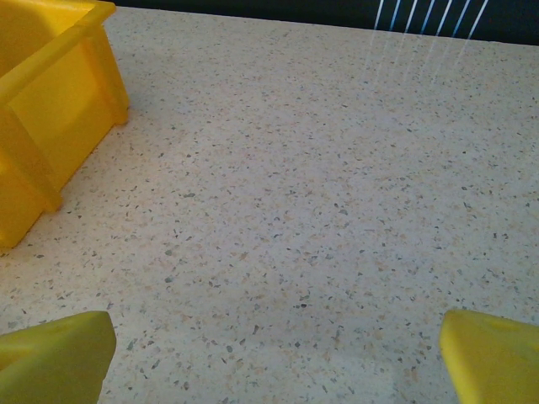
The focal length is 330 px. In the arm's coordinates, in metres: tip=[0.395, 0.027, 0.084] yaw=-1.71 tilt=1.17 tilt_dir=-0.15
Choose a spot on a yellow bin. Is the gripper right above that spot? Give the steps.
Yellow bin: at (62, 92)
Where the gripper would land: (268, 387)
Error right in the picture ≈ -0.126 m
Error up in the picture ≈ 0.145 m
Picture right, in the arm's axes = (cos(yaw), sin(yaw)) = (cos(-1.71), sin(-1.71)) = (-0.139, -0.990)
Picture up, in the arm's axes = (-sin(yaw), cos(yaw)) = (0.990, -0.139)
Move = error right × picture right + error up × picture up = -0.126 × (-0.139, -0.990) + 0.145 × (0.990, -0.139) = (0.161, 0.105) m
New position = tip + move = (0.395, 0.027) + (0.161, 0.105) = (0.556, 0.132) m
Length of the move = √(0.161² + 0.105²) = 0.192 m
Lined up (within 0.02 m)? 0.192 ≥ 0.02, so no
